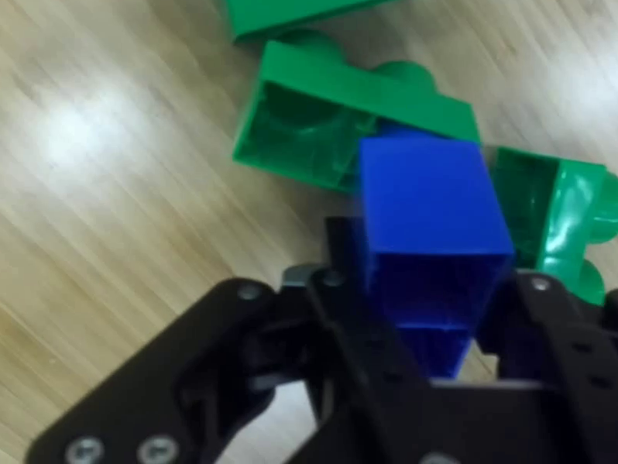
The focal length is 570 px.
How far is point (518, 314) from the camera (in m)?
0.121
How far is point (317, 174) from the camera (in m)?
0.156
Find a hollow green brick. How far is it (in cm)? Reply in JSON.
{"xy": [345, 90], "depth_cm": 14.6}
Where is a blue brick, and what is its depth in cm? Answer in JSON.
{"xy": [439, 196], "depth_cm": 13.2}
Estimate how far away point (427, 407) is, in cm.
8.0
